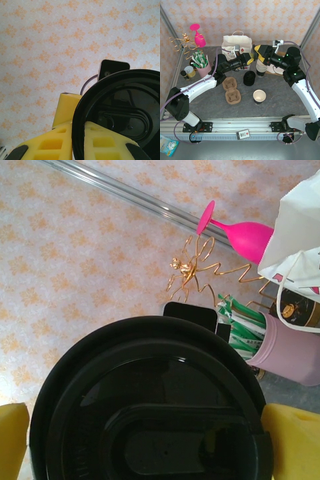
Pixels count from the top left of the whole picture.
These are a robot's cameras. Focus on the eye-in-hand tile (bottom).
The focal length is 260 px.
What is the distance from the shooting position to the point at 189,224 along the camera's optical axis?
32.64 inches

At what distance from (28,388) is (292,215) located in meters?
0.73

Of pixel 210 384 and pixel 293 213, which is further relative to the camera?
pixel 293 213

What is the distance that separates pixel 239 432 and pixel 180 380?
25 millimetres

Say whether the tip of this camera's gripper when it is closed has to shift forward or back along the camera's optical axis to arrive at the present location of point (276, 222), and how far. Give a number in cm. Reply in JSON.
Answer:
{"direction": "forward", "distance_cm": 25.9}

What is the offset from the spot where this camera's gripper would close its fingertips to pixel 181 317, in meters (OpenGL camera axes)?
(0.020, 0.037, -0.095)

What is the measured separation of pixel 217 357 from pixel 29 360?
2.425ft

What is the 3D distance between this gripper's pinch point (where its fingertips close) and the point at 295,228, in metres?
0.35

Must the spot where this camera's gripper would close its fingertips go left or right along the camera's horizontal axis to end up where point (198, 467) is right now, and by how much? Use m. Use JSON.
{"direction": "right", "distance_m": 0.018}

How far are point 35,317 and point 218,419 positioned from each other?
742mm

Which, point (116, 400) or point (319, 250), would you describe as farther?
point (319, 250)

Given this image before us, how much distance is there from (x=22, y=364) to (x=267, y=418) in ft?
2.48

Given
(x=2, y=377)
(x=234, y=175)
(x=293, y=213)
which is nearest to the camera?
(x=293, y=213)

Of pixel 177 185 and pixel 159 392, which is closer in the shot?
pixel 159 392

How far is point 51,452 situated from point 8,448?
0.01 m

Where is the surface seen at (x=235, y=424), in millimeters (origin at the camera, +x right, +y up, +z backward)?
(24, -34, -85)

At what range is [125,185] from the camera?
777 mm

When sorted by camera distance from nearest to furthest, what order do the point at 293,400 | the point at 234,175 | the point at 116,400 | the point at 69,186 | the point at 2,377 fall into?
the point at 116,400 < the point at 293,400 < the point at 234,175 < the point at 2,377 < the point at 69,186

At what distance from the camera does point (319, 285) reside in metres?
0.31

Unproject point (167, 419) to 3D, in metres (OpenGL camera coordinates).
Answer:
(0.002, -0.032, -0.084)

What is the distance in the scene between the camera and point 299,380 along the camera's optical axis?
0.53m

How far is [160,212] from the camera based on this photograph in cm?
81.0

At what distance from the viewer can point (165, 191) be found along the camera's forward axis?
29.72 inches

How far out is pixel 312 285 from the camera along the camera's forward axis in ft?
1.05

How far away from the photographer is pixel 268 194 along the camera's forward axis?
25.21 inches

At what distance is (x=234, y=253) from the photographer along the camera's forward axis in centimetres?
88.7

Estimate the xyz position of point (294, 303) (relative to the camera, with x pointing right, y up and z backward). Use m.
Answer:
(0.324, 0.040, -0.646)
